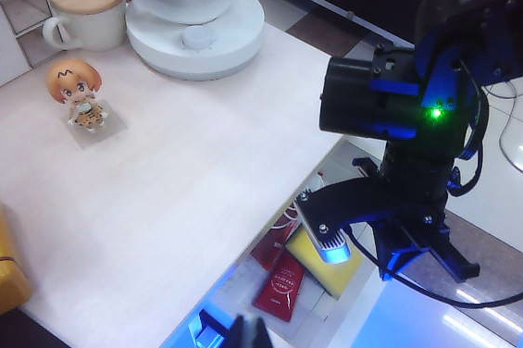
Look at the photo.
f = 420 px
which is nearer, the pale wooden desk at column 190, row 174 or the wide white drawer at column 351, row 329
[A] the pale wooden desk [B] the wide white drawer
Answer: [B]
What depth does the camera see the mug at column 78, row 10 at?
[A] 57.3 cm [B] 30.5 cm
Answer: [A]
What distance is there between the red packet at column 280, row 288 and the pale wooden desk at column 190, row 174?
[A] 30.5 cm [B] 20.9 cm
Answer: [B]
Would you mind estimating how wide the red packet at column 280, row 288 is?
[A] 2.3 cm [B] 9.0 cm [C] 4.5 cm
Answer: [C]
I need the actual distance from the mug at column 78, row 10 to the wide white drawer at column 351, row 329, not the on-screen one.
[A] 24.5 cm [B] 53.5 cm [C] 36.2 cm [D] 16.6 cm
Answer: [B]
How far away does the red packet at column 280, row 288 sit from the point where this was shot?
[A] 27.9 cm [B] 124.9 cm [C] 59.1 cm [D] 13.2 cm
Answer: [C]
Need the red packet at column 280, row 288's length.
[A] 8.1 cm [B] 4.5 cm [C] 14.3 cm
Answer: [A]
